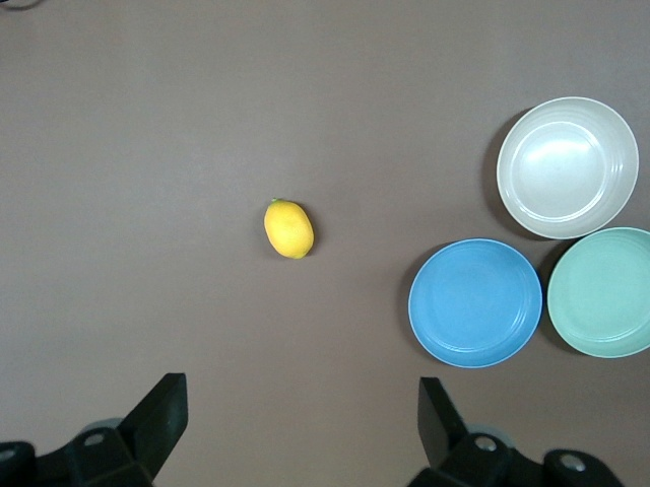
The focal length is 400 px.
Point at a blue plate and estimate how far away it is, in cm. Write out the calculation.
Position in the image: (474, 299)
Endpoints: (408, 303), (541, 303)
Span in the image = 541 - 408 = 133 px
Physical span ≈ 19.6 cm
Distance from the camera = focal length · physical span / span in the image = 400 · 19.6 / 133 = 58.9 cm
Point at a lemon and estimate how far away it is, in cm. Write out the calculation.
Position in the image: (287, 225)
Endpoints: (288, 201), (288, 257)
Span in the image = 257 - 201 = 56 px
Physical span ≈ 7.8 cm
Distance from the camera = focal length · physical span / span in the image = 400 · 7.8 / 56 = 55.7 cm
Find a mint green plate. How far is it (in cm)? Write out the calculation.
Position in the image: (599, 286)
Endpoints: (598, 231), (598, 356)
Span in the image = 356 - 231 = 125 px
Physical span ≈ 19.0 cm
Distance from the camera = focal length · physical span / span in the image = 400 · 19.0 / 125 = 60.8 cm
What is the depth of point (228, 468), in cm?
65.9
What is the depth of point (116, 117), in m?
0.582
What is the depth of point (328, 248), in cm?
60.2
